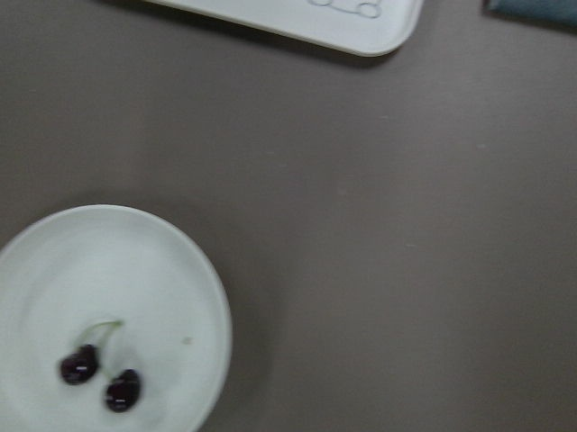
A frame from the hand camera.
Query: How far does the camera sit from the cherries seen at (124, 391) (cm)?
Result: 30.5 centimeters
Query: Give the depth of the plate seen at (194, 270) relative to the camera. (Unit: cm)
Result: 31.5 centimeters
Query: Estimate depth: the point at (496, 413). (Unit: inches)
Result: 12.1 inches
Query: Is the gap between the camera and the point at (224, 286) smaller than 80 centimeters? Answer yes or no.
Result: yes
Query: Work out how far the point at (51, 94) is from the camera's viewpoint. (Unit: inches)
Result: 13.9 inches
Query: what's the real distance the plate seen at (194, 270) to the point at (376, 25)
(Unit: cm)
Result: 24.3 centimeters
